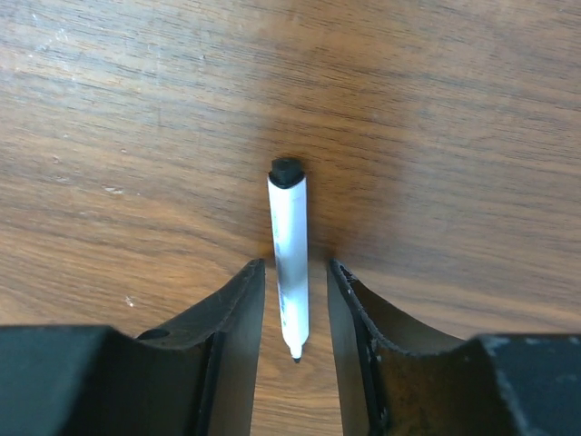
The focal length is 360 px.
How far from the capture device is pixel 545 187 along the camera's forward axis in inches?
4.93

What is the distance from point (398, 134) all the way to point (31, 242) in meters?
0.167

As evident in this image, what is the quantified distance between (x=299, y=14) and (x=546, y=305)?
156 mm

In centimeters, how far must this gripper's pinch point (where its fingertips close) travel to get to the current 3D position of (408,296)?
5.5

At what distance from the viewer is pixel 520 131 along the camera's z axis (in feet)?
0.377

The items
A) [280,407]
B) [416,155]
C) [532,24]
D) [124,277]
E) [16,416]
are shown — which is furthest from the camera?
[280,407]

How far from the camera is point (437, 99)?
0.112 meters

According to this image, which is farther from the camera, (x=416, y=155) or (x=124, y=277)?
(x=124, y=277)

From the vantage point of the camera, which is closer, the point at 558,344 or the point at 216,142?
the point at 558,344

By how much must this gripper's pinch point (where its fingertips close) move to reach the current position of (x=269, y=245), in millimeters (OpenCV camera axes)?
(-11, -9, 2)

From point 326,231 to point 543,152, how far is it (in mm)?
80

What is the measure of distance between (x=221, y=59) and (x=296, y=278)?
0.280 feet

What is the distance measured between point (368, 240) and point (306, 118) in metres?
0.055

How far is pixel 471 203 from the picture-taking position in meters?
0.131

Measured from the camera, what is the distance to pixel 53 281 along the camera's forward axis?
17.6 cm

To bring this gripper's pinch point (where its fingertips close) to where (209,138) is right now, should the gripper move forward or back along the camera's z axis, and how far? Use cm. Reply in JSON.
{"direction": "back", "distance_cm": 2.3}

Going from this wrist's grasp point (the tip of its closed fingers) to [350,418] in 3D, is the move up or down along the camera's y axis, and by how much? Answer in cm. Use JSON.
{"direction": "down", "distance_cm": 2.8}

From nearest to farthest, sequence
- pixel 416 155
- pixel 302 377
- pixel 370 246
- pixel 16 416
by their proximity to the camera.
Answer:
pixel 16 416 < pixel 416 155 < pixel 370 246 < pixel 302 377

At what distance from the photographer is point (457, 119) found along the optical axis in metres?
0.115

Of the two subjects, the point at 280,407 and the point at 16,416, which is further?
the point at 280,407

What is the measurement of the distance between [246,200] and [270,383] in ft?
0.411

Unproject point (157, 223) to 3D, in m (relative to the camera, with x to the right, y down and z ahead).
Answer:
(-0.059, 0.000, 0.150)

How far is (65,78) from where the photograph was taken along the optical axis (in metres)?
0.118

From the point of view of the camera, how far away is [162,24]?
10.7cm

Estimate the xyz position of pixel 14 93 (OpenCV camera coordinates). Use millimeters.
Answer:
(-99, -45, 123)

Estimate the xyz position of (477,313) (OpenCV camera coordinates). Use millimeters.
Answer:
(82, 41, 163)

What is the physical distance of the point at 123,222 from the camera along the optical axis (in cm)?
15.1
